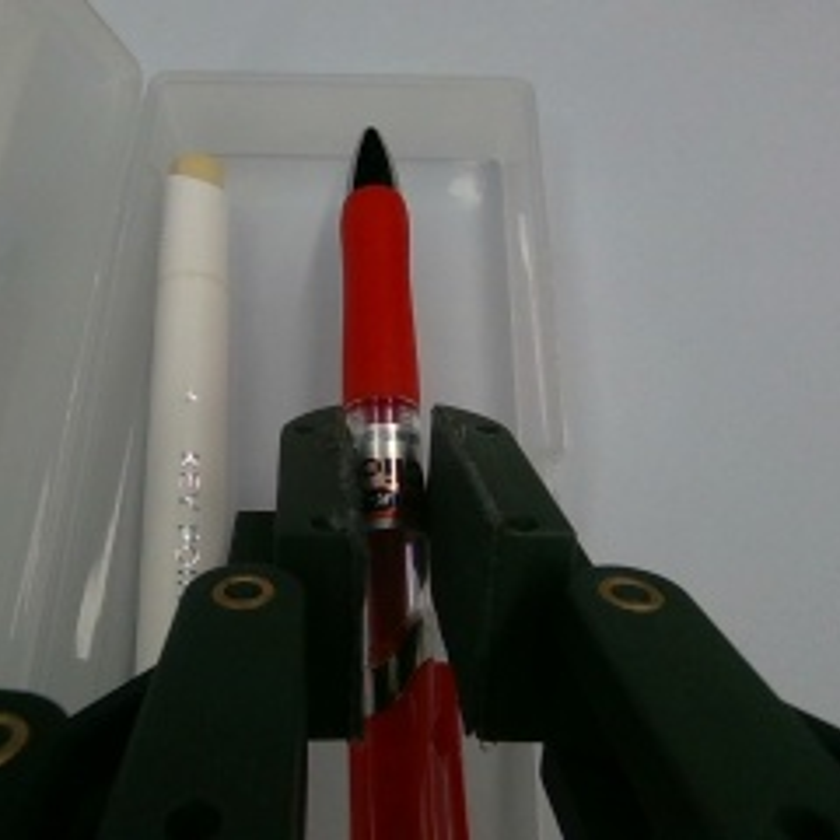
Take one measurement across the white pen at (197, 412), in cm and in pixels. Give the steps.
Physical size ≈ 1.3 cm
Edge pixels: (152, 410), (229, 414)
Size in the image = √((229 - 152)² + (414 - 410)²) = 77 px
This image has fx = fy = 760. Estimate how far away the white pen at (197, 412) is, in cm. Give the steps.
Depth = focal length × physical size / size in the image = 760 × 1.3 / 77 = 12.8 cm
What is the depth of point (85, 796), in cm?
6.0
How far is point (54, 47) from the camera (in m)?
0.126
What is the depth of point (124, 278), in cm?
14.8
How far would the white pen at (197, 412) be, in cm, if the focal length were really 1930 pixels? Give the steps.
Depth = focal length × physical size / size in the image = 1930 × 1.3 / 77 = 32.6 cm
